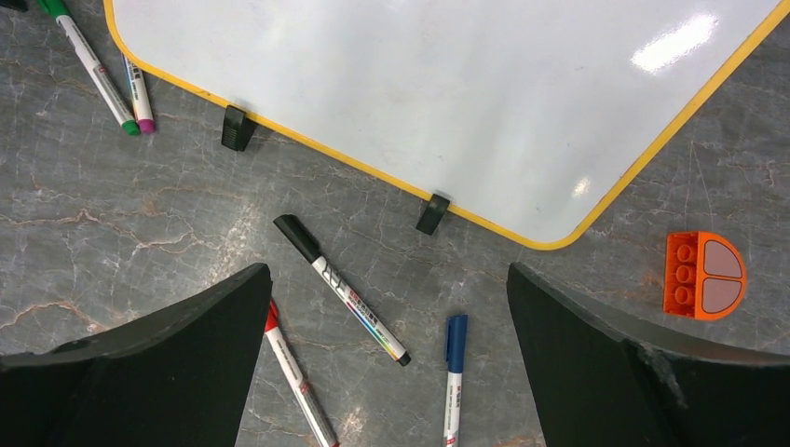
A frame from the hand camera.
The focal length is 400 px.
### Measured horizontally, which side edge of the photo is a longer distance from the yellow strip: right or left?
left

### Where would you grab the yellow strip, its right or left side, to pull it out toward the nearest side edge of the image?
right

